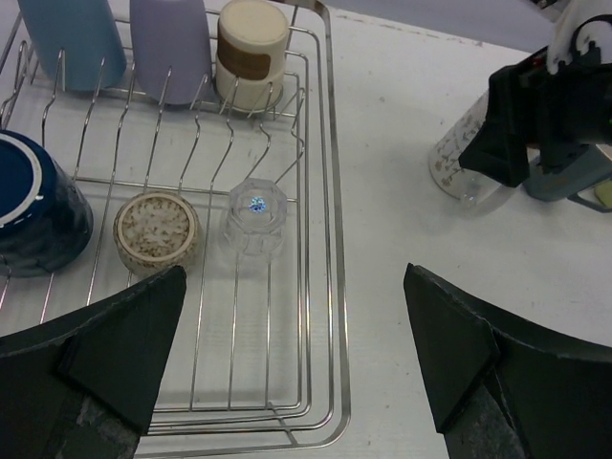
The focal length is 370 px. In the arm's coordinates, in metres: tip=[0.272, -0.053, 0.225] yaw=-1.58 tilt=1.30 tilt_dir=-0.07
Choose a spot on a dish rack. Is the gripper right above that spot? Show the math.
Dish rack: pixel (255, 382)
Spot straight below the gripper: (245, 359)
Offset right in the image ≈ 0.010 m
Offset up in the image ≈ -0.019 m
Image right, in the arm's axes = (cos(yaw), sin(yaw)) = (cos(-1.58), sin(-1.58)) = (-0.009, -1.000)
Image up, in the arm's axes = (-sin(yaw), cos(yaw)) = (1.000, -0.009)
Move = offset right × image right + offset up × image up = 0.010 × (-0.009, -1.000) + (-0.019) × (1.000, -0.009) = (-0.019, -0.010) m
Goal = tip + move = (0.272, -0.053) + (-0.019, -0.010) = (0.253, -0.063) m
Distance to move = √((-0.019)² + (-0.010)²) = 0.021 m
Lined up (within 0.02 m)? 0.021 ≥ 0.02, so no
